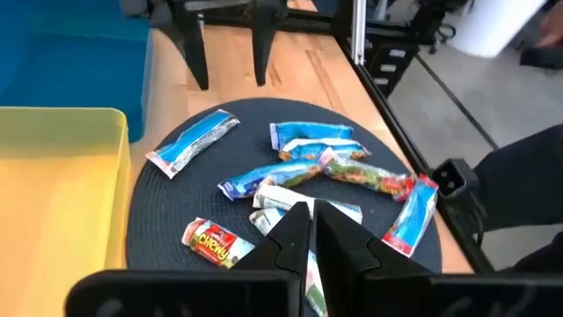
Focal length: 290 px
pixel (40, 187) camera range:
0.300 m
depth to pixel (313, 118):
0.459 m
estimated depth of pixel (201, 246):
0.280 m
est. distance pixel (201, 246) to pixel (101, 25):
0.422 m
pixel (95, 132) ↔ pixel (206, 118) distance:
0.129 m
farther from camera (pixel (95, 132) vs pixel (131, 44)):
pixel (131, 44)
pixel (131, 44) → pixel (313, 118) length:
0.337 m
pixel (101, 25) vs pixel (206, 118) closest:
pixel (206, 118)
